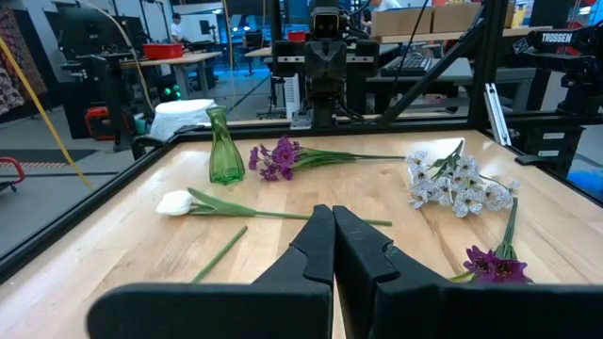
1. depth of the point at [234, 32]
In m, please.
Approximately 4.477 m
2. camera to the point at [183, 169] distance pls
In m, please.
Approximately 0.615 m
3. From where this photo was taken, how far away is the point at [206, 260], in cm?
Approximately 35.7 cm
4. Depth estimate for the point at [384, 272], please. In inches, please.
Approximately 2.4 in
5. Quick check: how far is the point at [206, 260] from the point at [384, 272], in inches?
Approximately 13.1 in
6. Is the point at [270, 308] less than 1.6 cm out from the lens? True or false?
False
